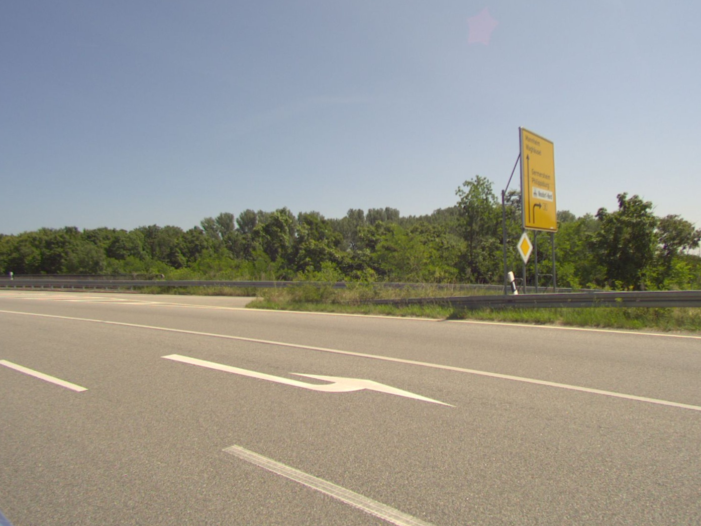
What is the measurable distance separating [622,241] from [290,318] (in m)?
16.4

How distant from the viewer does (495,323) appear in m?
10.5

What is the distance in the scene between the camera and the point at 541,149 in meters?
12.5

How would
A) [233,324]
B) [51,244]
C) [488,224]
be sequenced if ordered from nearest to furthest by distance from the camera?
[233,324] → [488,224] → [51,244]

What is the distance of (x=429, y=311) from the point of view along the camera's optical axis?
12.0m

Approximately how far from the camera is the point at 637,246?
2067cm

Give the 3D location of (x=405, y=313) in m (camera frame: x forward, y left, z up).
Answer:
(12.17, -1.37, -1.21)

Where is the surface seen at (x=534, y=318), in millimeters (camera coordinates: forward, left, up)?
(10246, -3851, -1115)

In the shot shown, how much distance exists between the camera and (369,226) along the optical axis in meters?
28.5

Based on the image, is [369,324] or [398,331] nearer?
[398,331]

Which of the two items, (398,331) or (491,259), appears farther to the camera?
(491,259)

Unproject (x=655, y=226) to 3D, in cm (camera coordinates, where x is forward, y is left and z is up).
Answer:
(1990, -1255, 144)

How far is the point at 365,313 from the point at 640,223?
14.3m

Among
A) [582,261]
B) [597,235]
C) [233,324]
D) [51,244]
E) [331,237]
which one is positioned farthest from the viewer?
[51,244]

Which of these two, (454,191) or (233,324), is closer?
(233,324)

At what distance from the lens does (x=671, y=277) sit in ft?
68.6

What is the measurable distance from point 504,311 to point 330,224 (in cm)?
2563

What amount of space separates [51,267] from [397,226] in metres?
68.7

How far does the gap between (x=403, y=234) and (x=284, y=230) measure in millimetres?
11097

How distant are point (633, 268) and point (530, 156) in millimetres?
13772

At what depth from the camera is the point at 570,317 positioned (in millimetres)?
10079

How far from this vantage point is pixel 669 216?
23.9 metres

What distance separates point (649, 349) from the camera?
282 inches
